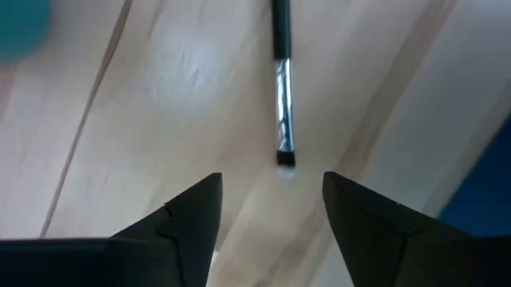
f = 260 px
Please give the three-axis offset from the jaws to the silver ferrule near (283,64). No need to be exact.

0 cm to the right, 5 cm up, 2 cm forward

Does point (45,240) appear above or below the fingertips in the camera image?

below

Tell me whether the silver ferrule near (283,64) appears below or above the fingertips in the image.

above

